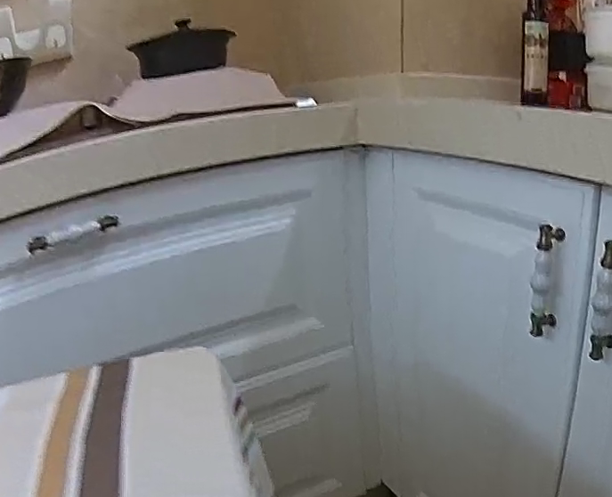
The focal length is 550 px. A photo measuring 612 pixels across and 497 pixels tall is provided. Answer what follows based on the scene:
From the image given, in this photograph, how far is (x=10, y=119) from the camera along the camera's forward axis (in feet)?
2.234

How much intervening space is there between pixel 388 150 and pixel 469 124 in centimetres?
19.0

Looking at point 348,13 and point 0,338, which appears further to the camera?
point 348,13

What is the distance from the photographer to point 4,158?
611mm

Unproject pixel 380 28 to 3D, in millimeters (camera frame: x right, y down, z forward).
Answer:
(107, -389, 898)

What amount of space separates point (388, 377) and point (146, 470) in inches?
24.34

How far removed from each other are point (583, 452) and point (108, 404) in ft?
1.570

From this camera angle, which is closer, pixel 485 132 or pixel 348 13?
pixel 485 132

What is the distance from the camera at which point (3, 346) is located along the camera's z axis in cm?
62.0

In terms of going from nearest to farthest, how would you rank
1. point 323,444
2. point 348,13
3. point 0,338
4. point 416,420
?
1. point 0,338
2. point 416,420
3. point 323,444
4. point 348,13

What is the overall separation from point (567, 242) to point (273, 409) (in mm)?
528

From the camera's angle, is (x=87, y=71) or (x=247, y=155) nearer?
(x=247, y=155)

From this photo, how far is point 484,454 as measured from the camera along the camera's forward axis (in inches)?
26.34

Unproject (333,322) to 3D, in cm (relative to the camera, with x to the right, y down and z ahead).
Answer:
(4.3, 11.5, 84.6)

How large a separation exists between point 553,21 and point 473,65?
6.58 inches

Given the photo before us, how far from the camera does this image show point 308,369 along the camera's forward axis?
84.7 centimetres

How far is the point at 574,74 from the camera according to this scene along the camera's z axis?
34.15 inches

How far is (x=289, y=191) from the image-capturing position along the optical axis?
0.760m

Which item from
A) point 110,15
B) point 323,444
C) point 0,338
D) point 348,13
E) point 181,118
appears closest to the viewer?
point 0,338

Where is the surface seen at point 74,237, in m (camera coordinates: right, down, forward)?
(-0.280, -0.027, 0.622)

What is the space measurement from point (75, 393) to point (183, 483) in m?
0.170

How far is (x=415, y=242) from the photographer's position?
72.5 centimetres

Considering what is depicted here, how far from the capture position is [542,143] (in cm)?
47.5
